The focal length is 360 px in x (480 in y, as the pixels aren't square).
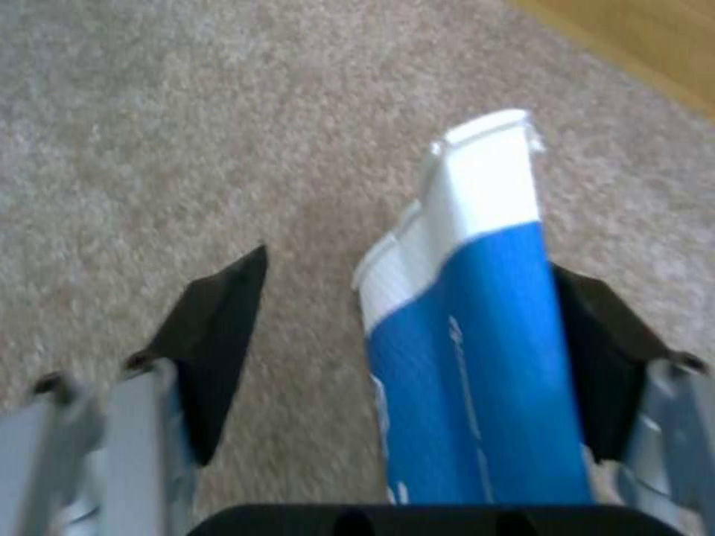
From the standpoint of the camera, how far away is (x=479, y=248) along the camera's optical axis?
0.333ft

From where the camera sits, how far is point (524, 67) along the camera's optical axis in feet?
0.895

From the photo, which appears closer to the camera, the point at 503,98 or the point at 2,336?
the point at 2,336

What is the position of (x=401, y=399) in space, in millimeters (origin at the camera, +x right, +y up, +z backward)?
(14, -32, -118)

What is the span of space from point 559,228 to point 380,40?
6.06 inches

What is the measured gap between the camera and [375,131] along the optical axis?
209 millimetres

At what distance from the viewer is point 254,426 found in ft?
0.410

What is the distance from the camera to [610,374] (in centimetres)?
8.5

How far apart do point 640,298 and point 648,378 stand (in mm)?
134

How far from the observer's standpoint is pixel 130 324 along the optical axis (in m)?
0.134

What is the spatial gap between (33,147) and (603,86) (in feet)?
1.202

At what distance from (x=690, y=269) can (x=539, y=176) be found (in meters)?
0.088

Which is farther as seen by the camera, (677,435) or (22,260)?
(22,260)

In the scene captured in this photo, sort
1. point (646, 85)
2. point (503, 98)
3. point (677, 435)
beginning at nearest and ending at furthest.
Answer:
point (677, 435) → point (503, 98) → point (646, 85)

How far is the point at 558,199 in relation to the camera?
0.678 feet

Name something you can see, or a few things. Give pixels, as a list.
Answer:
- blue-white carton (477, 358)

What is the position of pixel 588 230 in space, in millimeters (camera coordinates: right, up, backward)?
(128, 16, -199)

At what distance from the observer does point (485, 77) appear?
257 mm
